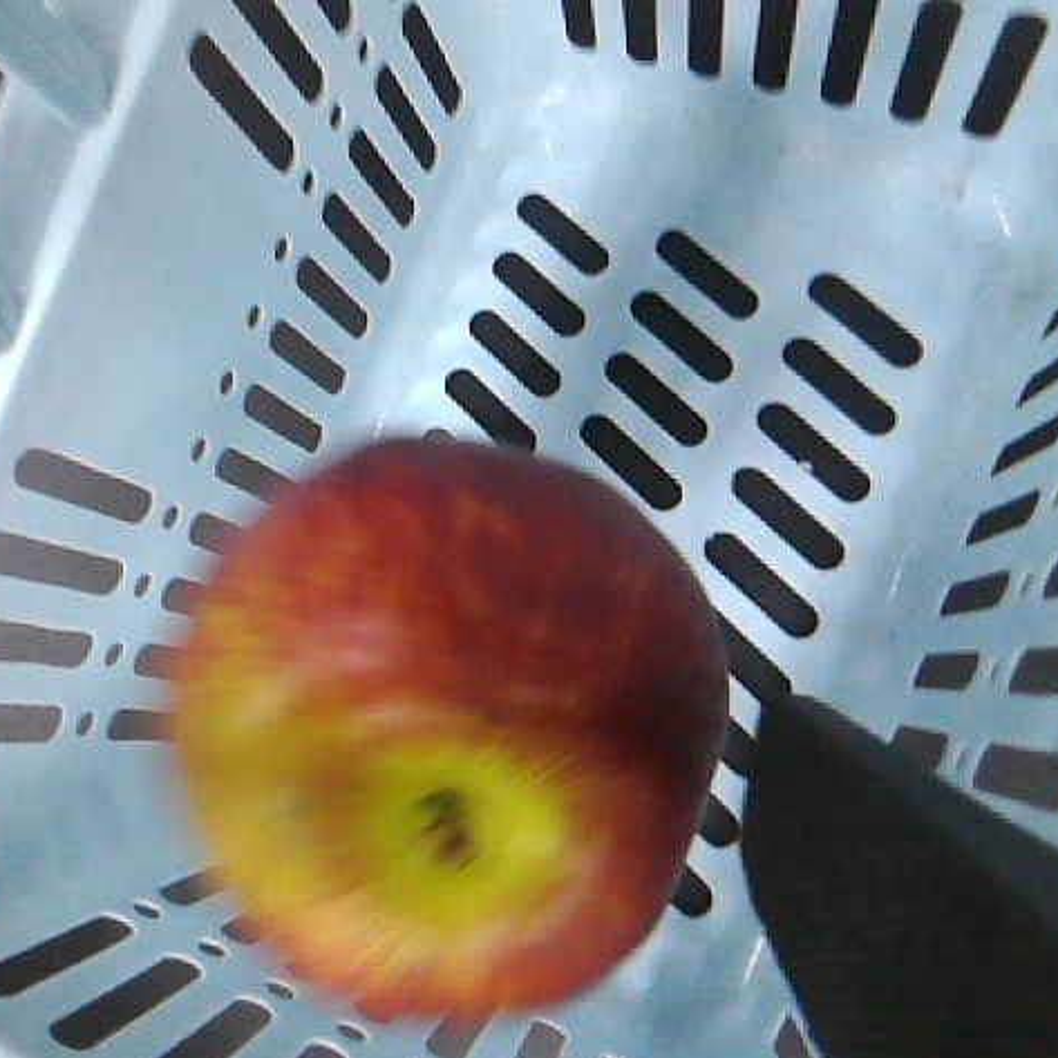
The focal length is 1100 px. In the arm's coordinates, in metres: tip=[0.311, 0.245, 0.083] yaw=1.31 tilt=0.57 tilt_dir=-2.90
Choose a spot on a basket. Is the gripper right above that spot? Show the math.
Basket: pixel (737, 258)
Spot straight below the gripper: (397, 774)
Error right in the picture ≈ 0.045 m
Error up in the picture ≈ 0.120 m
Picture right, in the arm's axes = (cos(yaw), sin(yaw)) = (cos(1.31), sin(1.31)) = (0.258, 0.966)
Picture up, in the arm's axes = (-sin(yaw), cos(yaw)) = (-0.966, 0.258)
Move = error right × picture right + error up × picture up = 0.045 × (0.258, 0.966) + 0.120 × (-0.966, 0.258) = (-0.104, 0.074) m
Target = tip + move = (0.311, 0.245) + (-0.104, 0.074) = (0.207, 0.319) m
Length of the move = √((-0.104)² + 0.074²) = 0.128 m
Lined up (within 0.02 m)? 0.128 ≥ 0.02, so no
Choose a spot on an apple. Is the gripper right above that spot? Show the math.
Apple: pixel (448, 681)
Spot straight below the gripper: (397, 774)
Error right in the picture ≈ 0.006 m
Error up in the picture ≈ 0.011 m
Picture right, in the arm's axes = (cos(yaw), sin(yaw)) = (cos(1.31), sin(1.31)) = (0.258, 0.966)
Picture up, in the arm's axes = (-sin(yaw), cos(yaw)) = (-0.966, 0.258)
Move = error right × picture right + error up × picture up = 0.006 × (0.258, 0.966) + 0.011 × (-0.966, 0.258) = (-0.009, 0.009) m
Target = tip + move = (0.311, 0.245) + (-0.009, 0.009) = (0.302, 0.254) m
Length of the move = √((-0.009)² + 0.009²) = 0.013 m
Lined up (within 0.02 m)? 0.013 < 0.02, so yes
